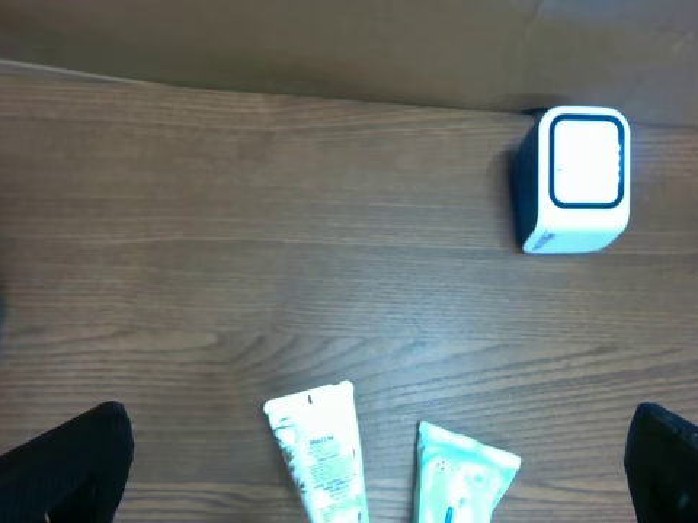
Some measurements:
- the spot at (130,282) depth from viewpoint (m): 0.43
- the spot at (473,358) distance from lens (m): 0.44
- the spot at (220,493) observed depth (m): 0.39
- farther item, the spot at (620,215) vs the spot at (618,462): spot at (620,215)
- distance from camera to the spot at (479,410) (m): 0.42
- the spot at (297,378) camera range (m): 0.42
- line length the spot at (618,462) to the spot at (620,215) (m): 0.39
